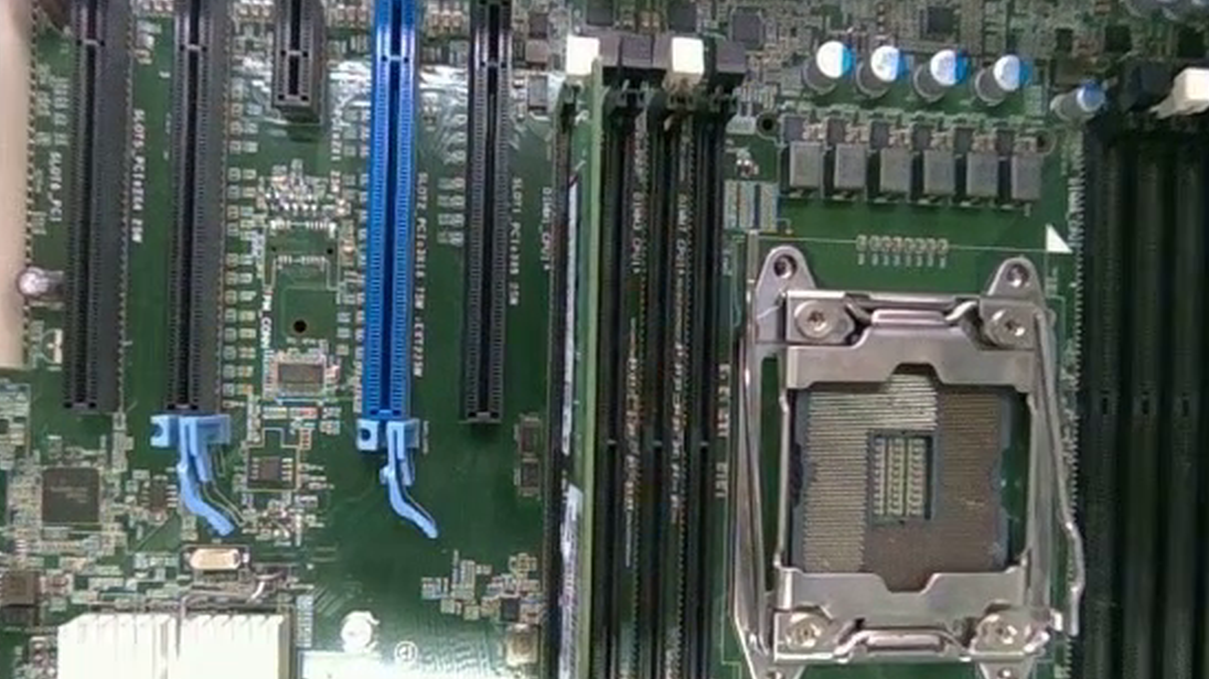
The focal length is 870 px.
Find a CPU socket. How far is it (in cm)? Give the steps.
Location: (901, 523)
Edge pixels: (733, 470), (1064, 470)
Size in pixels = 1064 - 733 = 331 px
Actual size ≈ 7.8 cm
Distance from the camera = focal length * actual size / size in pixels = 870 * 7.8 / 331 = 20.5 cm
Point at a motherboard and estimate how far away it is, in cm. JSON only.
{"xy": [440, 309], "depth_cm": 19.1}
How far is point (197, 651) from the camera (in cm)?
18.0
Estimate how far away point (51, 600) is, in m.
0.18
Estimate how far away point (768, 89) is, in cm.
19.8
